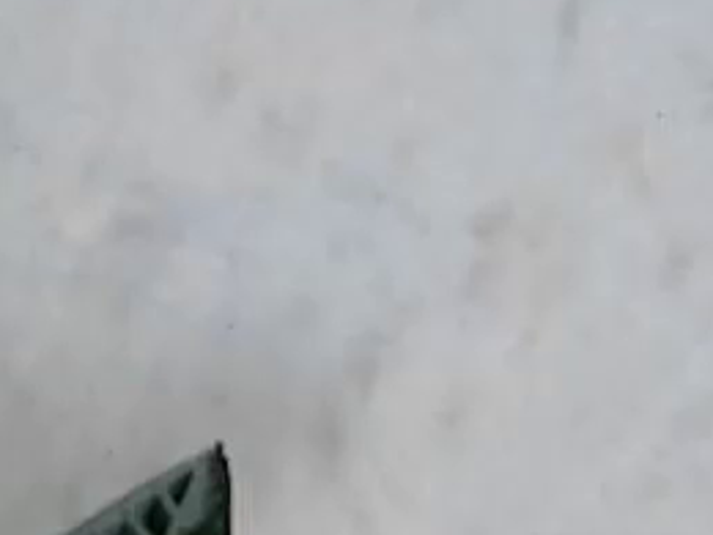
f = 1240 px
At what distance from the camera does the spot at pixel (x=163, y=385) appear, in inches? No need to be exact. Reply in plain English.
=> The spot at pixel (x=163, y=385) sits 7 in from the camera.
At what distance from the camera does the spot at pixel (x=571, y=149) appear, in inches? No need to be exact. Reply in plain English.
=> The spot at pixel (x=571, y=149) sits 8 in from the camera.
At what distance from the camera does the spot at pixel (x=102, y=360) appear, in inches? No need to be exact. Reply in plain English.
=> The spot at pixel (x=102, y=360) sits 7 in from the camera.
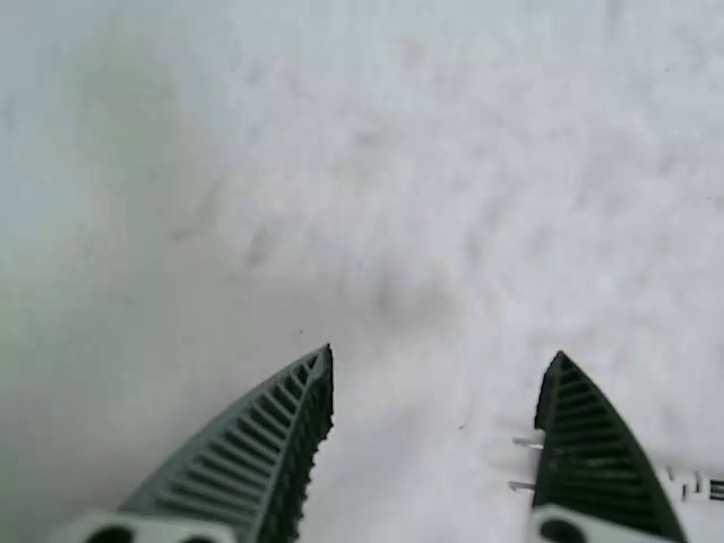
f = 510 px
At what distance from the camera does the spot at pixel (x=136, y=89) appear, in inches? No need to be exact. Reply in plain English.
=> The spot at pixel (x=136, y=89) sits 6 in from the camera.
At what distance from the camera does the spot at pixel (x=378, y=377) appear, in inches? No need to be exact. Reply in plain English.
=> The spot at pixel (x=378, y=377) sits 6 in from the camera.
At what distance from the camera does the spot at pixel (x=399, y=417) appear, in inches? No need to be exact. Reply in plain English.
=> The spot at pixel (x=399, y=417) sits 6 in from the camera.
